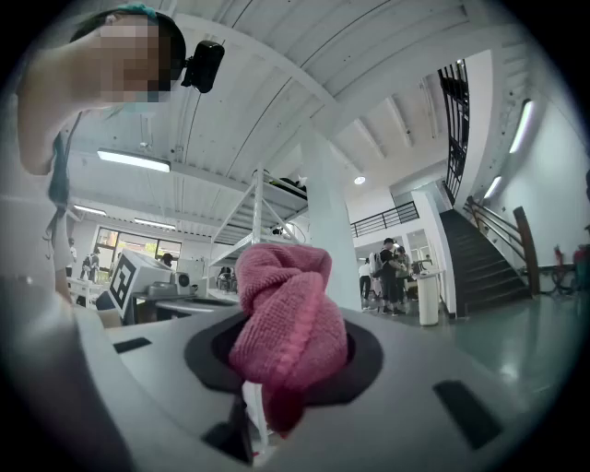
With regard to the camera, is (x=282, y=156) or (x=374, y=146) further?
(x=374, y=146)

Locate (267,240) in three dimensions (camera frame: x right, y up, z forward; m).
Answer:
(-0.154, -0.036, 0.892)

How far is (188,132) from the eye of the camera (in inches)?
50.39

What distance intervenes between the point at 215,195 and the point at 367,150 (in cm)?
621.5

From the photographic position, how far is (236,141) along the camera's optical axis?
5.161 feet

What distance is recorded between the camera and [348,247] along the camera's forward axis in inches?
39.48

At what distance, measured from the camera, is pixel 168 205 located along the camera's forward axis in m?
2.723

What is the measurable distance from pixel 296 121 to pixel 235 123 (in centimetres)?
72.3

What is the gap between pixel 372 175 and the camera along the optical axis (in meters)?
6.205

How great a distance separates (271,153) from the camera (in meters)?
1.831

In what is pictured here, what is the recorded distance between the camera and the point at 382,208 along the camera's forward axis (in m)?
5.897

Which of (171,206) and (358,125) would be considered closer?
(171,206)

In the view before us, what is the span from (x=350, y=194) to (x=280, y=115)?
6894 millimetres

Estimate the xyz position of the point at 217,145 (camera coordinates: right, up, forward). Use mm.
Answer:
(-1012, 1219, 1572)

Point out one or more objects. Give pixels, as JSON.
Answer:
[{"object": "cloth", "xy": [285, 337]}]

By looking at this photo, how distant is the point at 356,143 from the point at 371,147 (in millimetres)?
814

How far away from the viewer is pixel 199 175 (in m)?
1.903

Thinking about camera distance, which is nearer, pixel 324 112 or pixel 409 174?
pixel 324 112
